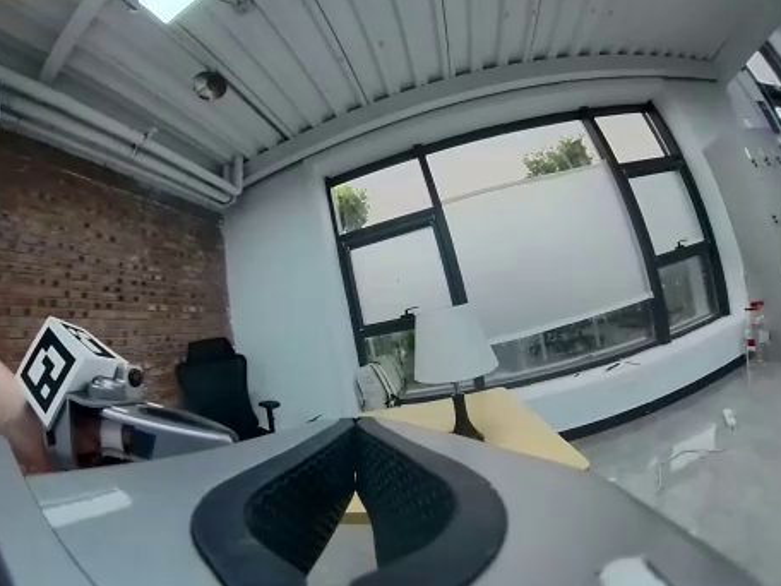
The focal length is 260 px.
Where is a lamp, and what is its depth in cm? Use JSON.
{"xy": [454, 348], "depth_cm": 55.7}
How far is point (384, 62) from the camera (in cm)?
151.4
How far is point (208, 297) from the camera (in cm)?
211.3
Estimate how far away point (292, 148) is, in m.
2.10
